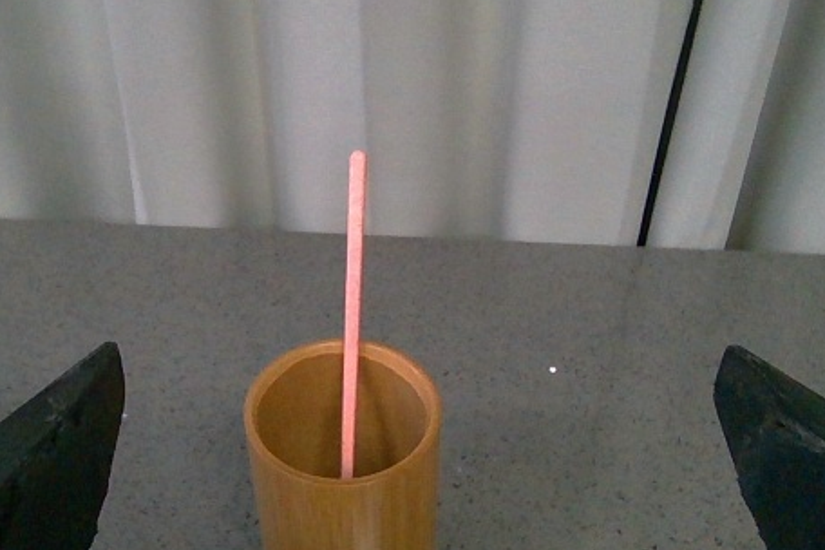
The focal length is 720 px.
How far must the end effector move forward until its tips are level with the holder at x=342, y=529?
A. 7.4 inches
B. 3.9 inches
B

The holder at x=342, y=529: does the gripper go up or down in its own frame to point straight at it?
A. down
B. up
A

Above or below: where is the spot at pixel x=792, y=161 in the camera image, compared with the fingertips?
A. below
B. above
B

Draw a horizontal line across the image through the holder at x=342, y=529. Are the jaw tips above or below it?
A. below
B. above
B

